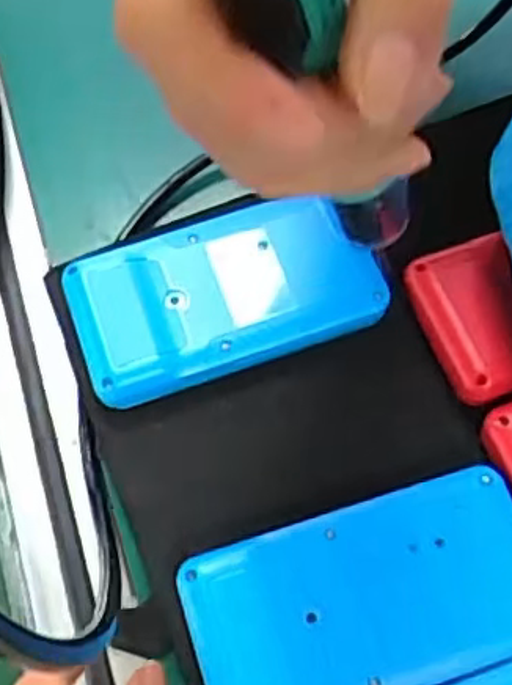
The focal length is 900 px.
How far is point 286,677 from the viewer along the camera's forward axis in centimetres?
30.0

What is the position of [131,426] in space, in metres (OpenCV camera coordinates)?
(-0.049, 0.032, 0.348)

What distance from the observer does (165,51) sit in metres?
0.16

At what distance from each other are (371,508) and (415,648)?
0.05 m

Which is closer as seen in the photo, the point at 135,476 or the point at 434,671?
the point at 434,671

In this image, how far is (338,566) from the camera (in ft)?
1.03

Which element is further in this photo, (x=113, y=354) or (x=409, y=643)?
(x=113, y=354)

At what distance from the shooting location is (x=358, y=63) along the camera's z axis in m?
0.17

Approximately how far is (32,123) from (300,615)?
343 mm

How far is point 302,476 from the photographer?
0.35 m

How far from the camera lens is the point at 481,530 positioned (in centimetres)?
31.9

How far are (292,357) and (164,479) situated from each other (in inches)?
2.74

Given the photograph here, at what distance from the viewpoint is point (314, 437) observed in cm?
35.0

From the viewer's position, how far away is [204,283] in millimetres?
356

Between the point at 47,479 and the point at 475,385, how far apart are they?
7.13 inches

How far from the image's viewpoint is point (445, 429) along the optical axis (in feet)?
1.13

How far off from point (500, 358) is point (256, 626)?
0.13 m

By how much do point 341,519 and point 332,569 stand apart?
0.058 ft

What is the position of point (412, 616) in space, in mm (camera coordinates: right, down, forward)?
(52, 92, 308)

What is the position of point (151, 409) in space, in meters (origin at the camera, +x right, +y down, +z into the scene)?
(-0.041, 0.026, 0.350)
